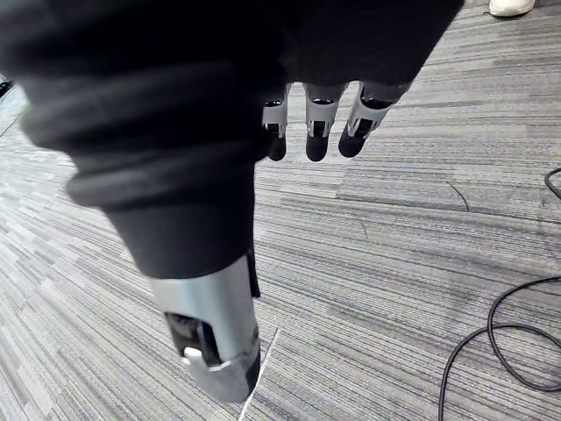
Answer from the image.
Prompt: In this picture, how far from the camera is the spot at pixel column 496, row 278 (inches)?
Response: About 16.0in.

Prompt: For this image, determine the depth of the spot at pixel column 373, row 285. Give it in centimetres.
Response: Approximately 48.0cm.

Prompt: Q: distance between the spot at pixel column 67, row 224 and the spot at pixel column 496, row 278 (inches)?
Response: Close to 55.3in.

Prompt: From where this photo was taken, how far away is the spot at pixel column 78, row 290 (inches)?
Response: Roughly 33.4in from the viewpoint.

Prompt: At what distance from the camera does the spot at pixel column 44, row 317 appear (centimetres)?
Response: I'd say 85.2cm.

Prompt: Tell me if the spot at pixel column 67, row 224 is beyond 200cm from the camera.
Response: No

